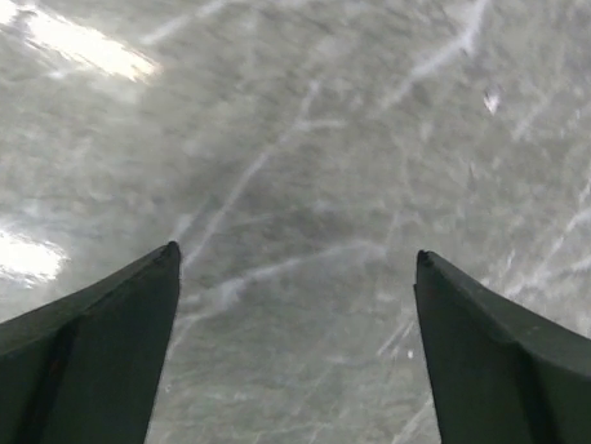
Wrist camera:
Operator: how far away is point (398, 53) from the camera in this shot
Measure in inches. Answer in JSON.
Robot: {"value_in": 10.6}
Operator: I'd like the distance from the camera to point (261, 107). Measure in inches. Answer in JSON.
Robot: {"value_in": 10.1}
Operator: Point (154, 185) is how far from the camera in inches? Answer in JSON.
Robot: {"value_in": 9.8}
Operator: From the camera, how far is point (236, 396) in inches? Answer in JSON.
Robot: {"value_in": 11.2}
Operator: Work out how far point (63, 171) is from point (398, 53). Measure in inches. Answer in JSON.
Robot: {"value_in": 7.1}
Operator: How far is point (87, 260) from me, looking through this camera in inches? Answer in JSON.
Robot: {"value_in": 9.7}
